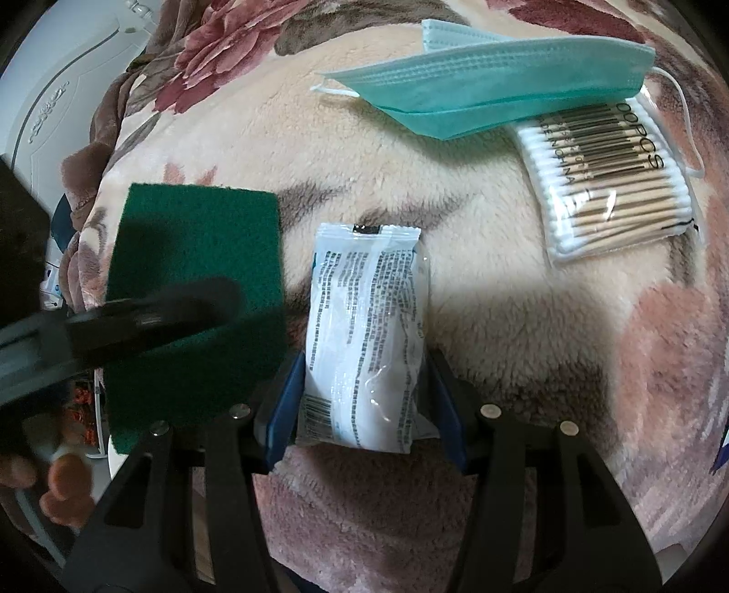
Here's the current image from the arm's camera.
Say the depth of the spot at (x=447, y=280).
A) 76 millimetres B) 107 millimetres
B
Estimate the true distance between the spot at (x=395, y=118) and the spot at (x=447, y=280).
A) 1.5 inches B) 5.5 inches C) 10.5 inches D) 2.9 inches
D
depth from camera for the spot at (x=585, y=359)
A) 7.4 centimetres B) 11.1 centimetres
A
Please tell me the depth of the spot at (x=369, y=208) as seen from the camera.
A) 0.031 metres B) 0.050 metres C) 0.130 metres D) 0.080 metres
C
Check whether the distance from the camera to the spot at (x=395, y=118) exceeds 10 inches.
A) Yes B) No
B
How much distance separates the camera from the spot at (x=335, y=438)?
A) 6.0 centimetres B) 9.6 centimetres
B
